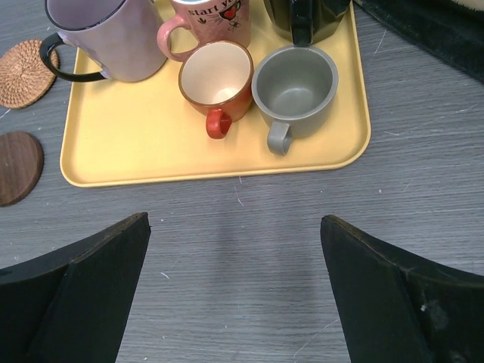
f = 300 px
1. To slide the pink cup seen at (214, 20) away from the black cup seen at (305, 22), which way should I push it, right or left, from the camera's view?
Left
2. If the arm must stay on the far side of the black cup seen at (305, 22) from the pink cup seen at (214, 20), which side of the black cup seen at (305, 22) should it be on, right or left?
Right
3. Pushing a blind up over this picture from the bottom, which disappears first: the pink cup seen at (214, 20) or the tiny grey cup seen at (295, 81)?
The tiny grey cup
